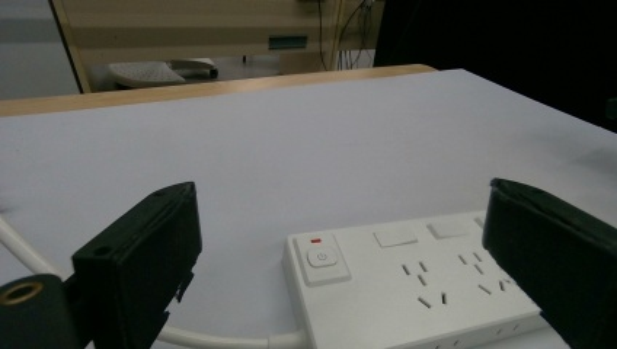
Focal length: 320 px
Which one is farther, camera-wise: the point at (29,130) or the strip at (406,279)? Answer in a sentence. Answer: Between the point at (29,130) and the strip at (406,279), the object deeper in the scene is the point at (29,130).
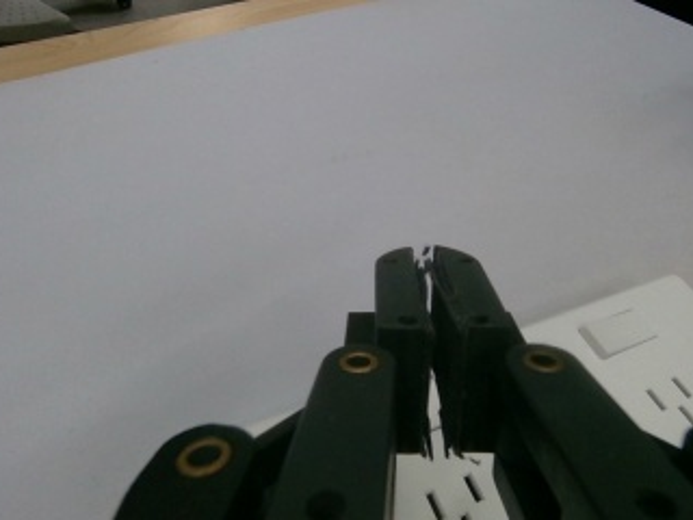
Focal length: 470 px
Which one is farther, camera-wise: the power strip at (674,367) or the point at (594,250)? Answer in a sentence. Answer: Between the power strip at (674,367) and the point at (594,250), the object deeper in the scene is the point at (594,250).
